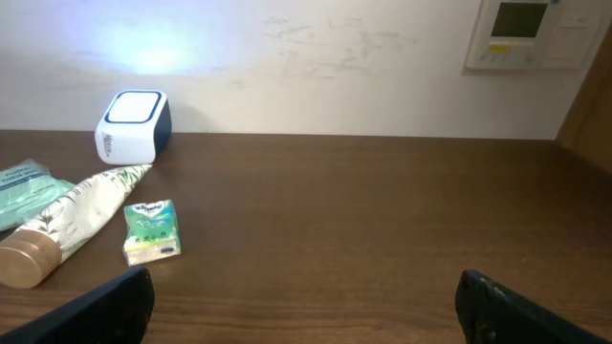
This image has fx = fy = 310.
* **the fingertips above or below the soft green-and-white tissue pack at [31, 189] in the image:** below
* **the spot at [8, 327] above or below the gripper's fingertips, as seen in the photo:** below
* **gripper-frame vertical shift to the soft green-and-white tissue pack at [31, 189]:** 102 millimetres down
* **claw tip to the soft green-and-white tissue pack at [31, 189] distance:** 424 millimetres
